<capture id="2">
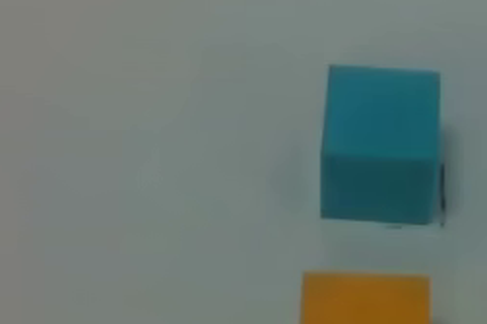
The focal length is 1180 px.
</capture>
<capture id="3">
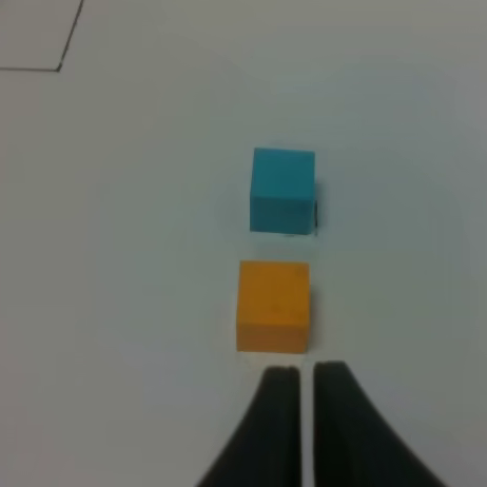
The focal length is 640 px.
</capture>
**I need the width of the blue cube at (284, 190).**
1.6 inches

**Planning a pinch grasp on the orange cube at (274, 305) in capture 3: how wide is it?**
1.6 inches

